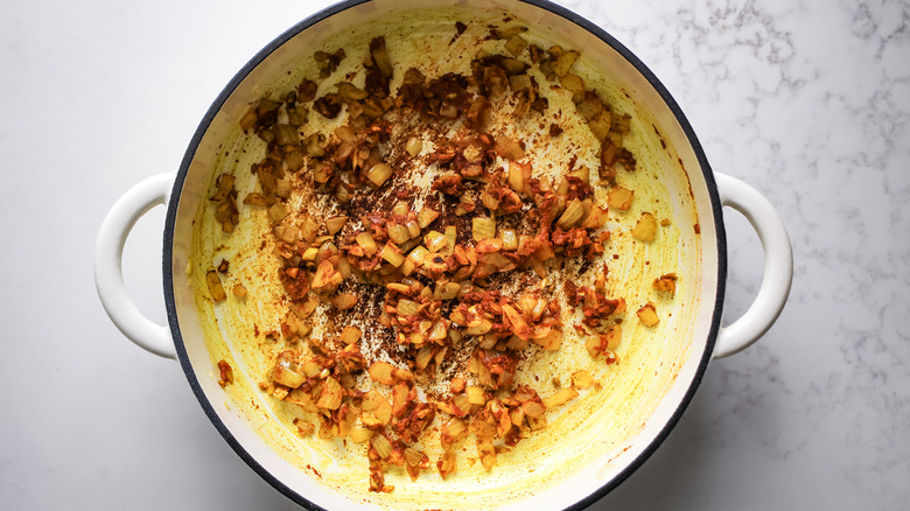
Looking at this photo, what's the depth of the pot handle loop near (113,264)?
A) 50.4 centimetres B) 30.5 centimetres
Answer: A)
